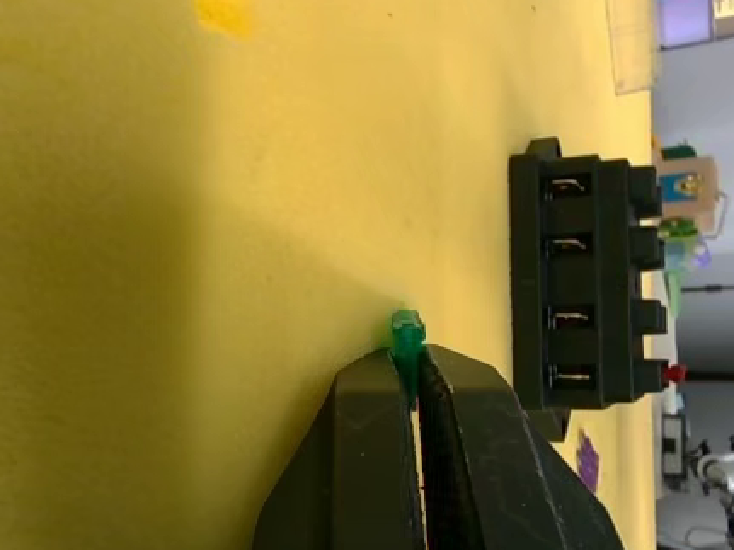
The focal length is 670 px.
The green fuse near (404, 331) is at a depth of 0.10 metres.
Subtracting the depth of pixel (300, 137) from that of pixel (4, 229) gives -0.03 metres.
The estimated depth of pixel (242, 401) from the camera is 0.07 metres.
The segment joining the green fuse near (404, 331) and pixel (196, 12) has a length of 0.05 metres.
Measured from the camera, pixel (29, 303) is 0.05 metres away.
